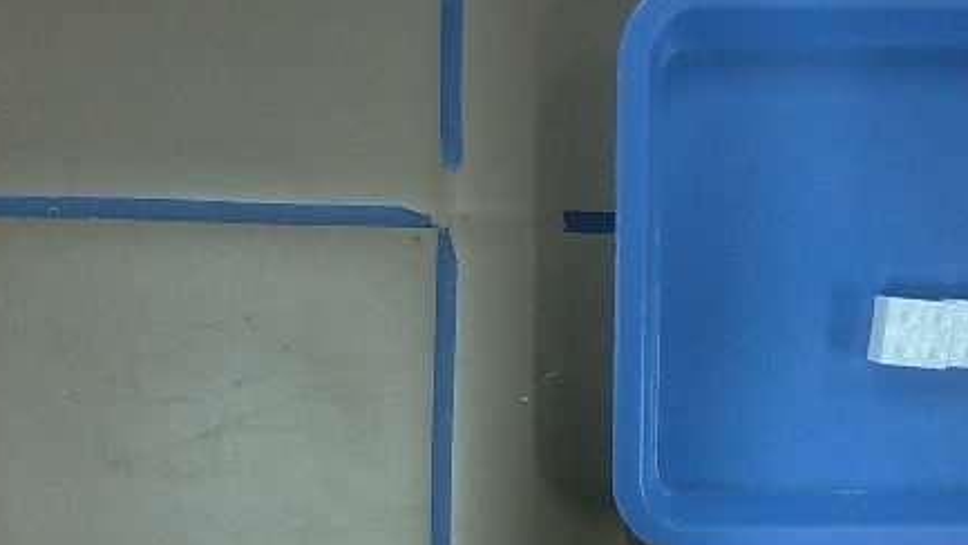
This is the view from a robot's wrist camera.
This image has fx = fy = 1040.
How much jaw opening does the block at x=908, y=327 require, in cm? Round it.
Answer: Roughly 4 centimeters.
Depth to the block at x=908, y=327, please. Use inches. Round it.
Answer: The depth is 19 inches.
